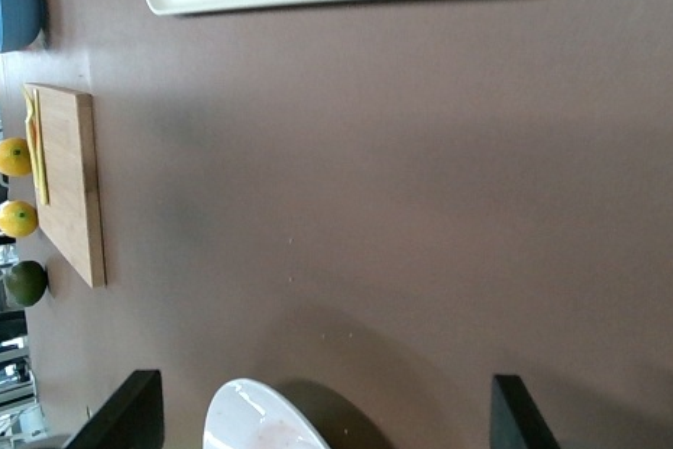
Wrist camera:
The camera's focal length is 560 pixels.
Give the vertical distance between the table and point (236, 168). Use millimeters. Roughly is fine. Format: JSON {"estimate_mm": 0}
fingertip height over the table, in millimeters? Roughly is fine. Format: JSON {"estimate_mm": 87}
